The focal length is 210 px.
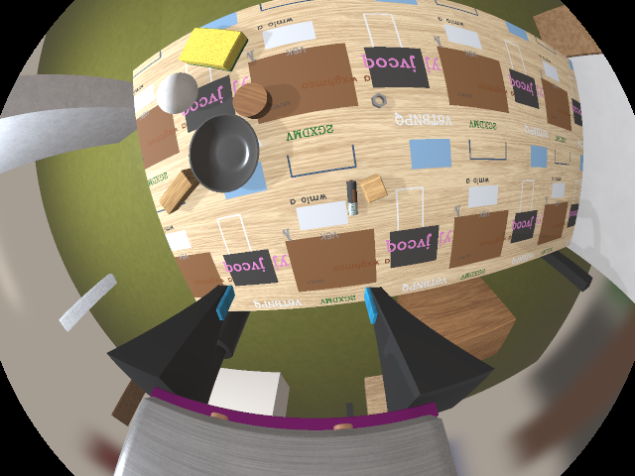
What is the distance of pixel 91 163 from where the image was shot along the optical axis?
42.70 inches

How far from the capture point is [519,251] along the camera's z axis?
331 millimetres

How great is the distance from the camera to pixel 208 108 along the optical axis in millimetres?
256

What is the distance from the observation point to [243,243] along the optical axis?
1.142 feet

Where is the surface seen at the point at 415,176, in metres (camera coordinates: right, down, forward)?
(0.149, -0.094, 0.290)

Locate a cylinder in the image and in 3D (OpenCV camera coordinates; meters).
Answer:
[252,101], at (-0.085, -0.179, 0.229)

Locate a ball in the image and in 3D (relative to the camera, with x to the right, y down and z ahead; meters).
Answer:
(177, 93), at (-0.191, -0.196, 0.195)

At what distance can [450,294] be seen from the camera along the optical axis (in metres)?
1.265

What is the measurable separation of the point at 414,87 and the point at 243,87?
242mm

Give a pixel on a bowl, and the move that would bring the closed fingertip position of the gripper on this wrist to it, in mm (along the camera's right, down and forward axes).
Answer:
[223, 153], offset (-132, -158, 173)

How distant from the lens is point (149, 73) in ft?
0.709

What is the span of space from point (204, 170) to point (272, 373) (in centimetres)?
235.5

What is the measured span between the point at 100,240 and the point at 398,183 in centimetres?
270.6

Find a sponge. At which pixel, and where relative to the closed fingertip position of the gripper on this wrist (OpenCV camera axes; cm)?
[213, 48], offset (-13.8, -30.1, 8.0)

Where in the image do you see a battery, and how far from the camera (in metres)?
[352,197], 0.295 metres

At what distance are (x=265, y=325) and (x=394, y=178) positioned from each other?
169.6 cm

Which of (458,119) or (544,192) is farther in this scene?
(544,192)

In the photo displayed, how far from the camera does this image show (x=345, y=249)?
34.5cm

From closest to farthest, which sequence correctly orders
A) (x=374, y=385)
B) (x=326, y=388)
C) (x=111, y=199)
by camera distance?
(x=111, y=199) → (x=374, y=385) → (x=326, y=388)

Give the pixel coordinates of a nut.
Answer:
[380,96]

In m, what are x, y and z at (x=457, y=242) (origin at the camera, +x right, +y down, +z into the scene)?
(0.258, 0.008, 0.331)

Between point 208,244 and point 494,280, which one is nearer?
point 208,244

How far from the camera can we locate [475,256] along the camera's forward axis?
1.118ft
